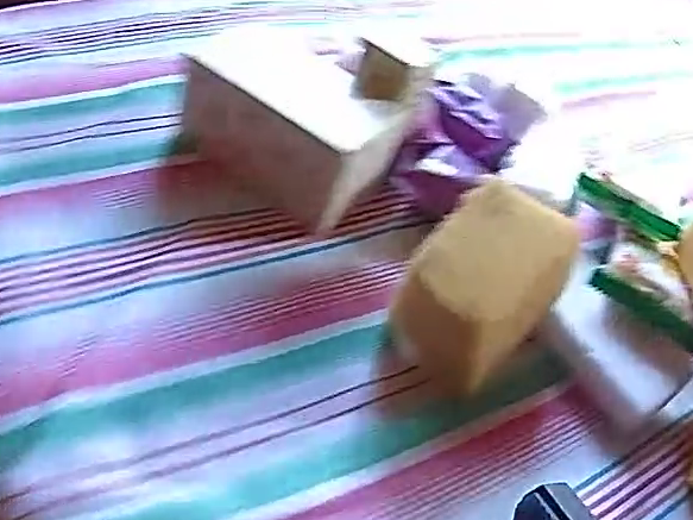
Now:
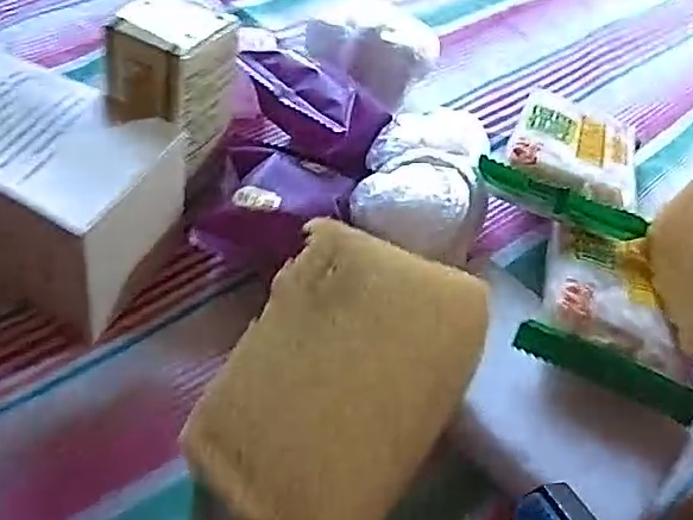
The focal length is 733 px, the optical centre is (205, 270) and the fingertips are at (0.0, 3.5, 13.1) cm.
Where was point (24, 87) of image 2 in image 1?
[305, 63]
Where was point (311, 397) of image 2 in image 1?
[476, 271]
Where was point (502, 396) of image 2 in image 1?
[577, 311]
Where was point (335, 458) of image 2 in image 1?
[485, 311]
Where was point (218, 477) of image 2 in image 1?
[408, 315]
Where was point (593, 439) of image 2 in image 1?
[632, 349]
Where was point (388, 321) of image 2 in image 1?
[526, 235]
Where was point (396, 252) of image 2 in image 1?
[532, 201]
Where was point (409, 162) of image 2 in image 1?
[529, 168]
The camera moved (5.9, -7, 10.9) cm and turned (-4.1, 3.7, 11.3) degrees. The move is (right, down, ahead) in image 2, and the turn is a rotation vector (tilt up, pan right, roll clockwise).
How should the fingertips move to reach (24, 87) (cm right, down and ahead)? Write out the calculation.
Match in image 1: (305, 63)
Lens distortion: small
With the camera's turn undone = (305, 63) rotated by (4.1, -3.7, -11.3) degrees = (211, -5)
Parallax in x = 211 - 24 = 187 px
Pixels from centre = 211 - 205 = 6 px
Depth = (focal length * move right - pixels from centre * move ahead) / parallax = (733 * 5.9 - 6 * 10.9) / 187 = (4324.7 - 65.4) / 187 = 4259.3 / 187 = 22.8 cm
Right of the camera: about -5.9 cm
Down from the camera: about -5.9 cm
From the fingertips = (right, down, depth) - fingertips = (-5.9, -5.9, 22.8) - (0.0, 3.5, 13.1) = (-5.9, -9.4, 9.7) cm
Would the fingertips close on that exact spot? no
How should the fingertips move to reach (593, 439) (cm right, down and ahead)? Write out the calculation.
Match in image 1: (632, 349)
Lens distortion: too large to triangulate
Depth by eye: about 18.6 cm
Right of the camera: about 11.2 cm
Down from the camera: about 4.9 cm
From the fingertips = (right, down, depth) - fingertips = (11.2, 4.9, 18.6) - (0.0, 3.5, 13.1) = (11.2, 1.4, 5.5) cm
Would the fingertips close on that exact spot? no
